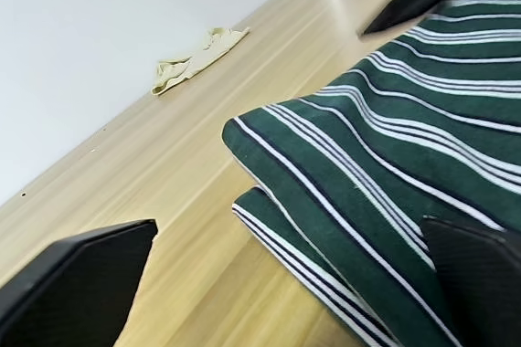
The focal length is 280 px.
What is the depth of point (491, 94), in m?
0.141
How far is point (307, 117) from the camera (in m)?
0.154
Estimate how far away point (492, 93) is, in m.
0.141
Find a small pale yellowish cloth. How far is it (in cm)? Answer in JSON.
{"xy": [199, 57], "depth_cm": 53.6}
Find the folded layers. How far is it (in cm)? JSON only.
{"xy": [414, 230], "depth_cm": 10.8}
